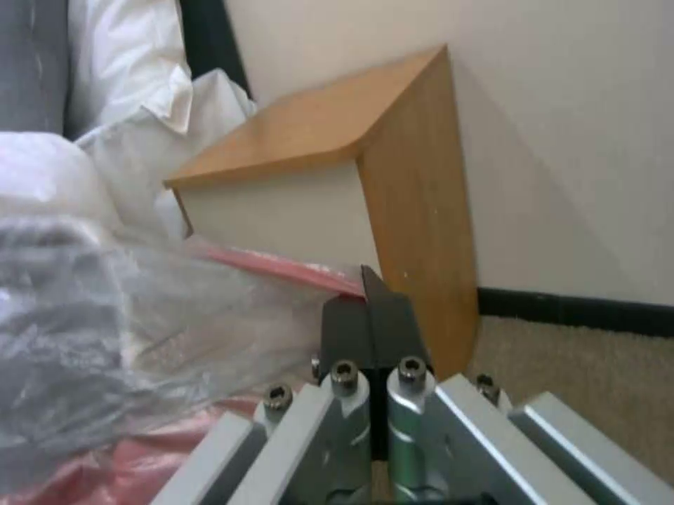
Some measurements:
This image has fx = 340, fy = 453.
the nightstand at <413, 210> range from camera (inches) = 19.0
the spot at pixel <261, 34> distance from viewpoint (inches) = 30.6
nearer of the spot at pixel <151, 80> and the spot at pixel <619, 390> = spot at pixel <619, 390>
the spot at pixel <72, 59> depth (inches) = 26.4
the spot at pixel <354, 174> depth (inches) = 15.2
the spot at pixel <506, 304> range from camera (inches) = 29.3
